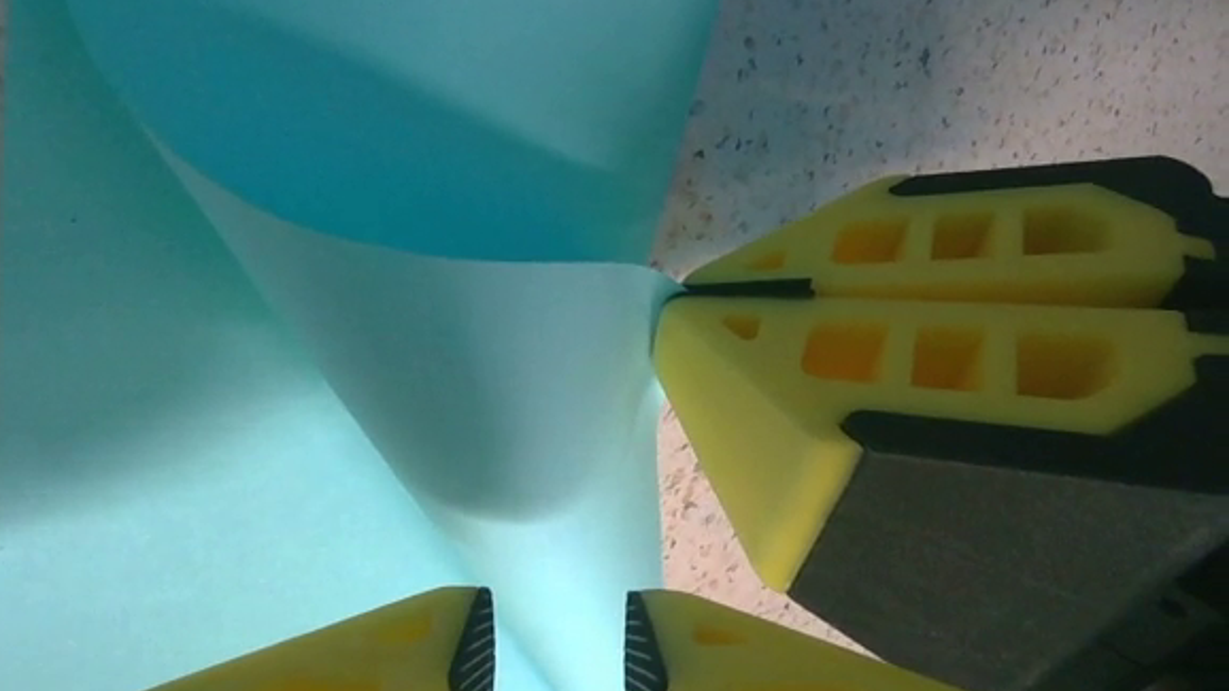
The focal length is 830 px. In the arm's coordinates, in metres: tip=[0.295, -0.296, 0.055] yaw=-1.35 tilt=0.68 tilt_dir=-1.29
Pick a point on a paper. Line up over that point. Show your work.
Paper: pixel (200, 504)
Spot straight below the gripper: (407, 482)
Error right in the picture: about -0.026 m
Error up in the picture: about 0.003 m
Picture right, in the arm's axes = (cos(yaw), sin(yaw)) = (cos(-1.35), sin(-1.35)) = (0.219, -0.976)
Picture up, in the arm's axes = (-sin(yaw), cos(yaw)) = (0.976, 0.219)
Move = error right * picture right + error up * picture up = -0.026 * (0.219, -0.976) + 0.003 * (0.976, 0.219) = (-0.003, 0.026) m
Target = tip + move = (0.295, -0.296) + (-0.003, 0.026) = (0.292, -0.270) m
Length of the move = sqrt((-0.003)^2 + 0.026^2) = 0.026 m
Already lined up (within 0.02 m)? 0.026 >= 0.02, so no
